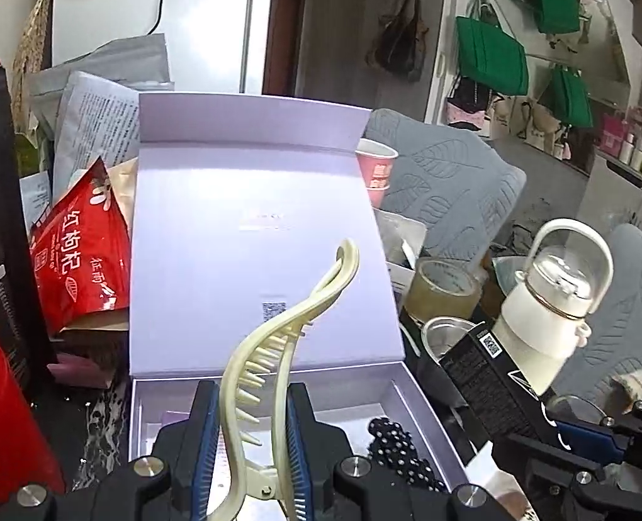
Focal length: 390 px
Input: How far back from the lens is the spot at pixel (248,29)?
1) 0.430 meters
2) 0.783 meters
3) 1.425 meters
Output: 2
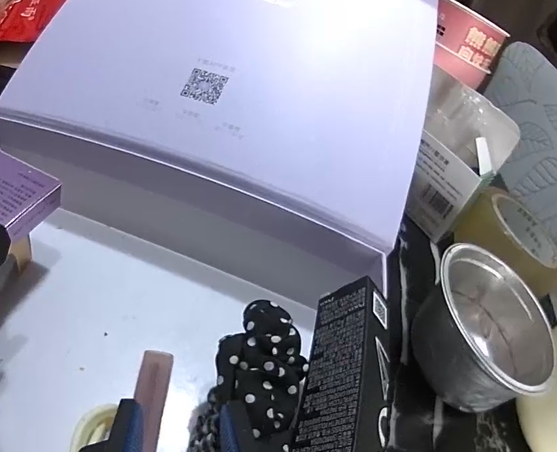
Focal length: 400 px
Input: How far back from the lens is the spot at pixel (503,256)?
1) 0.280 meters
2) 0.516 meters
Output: 1
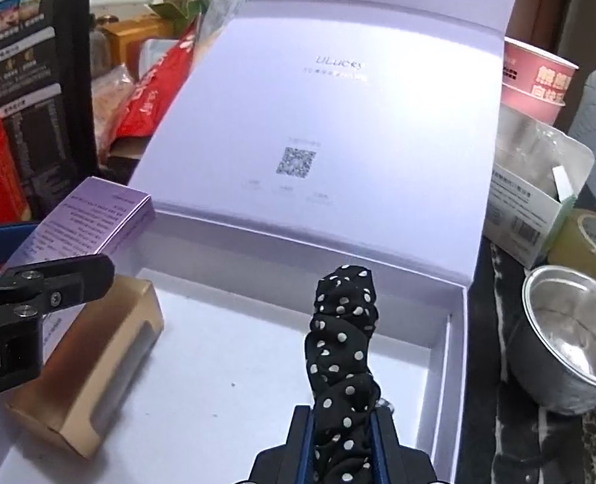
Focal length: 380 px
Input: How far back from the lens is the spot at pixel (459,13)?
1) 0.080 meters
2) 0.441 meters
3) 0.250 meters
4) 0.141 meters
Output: 3
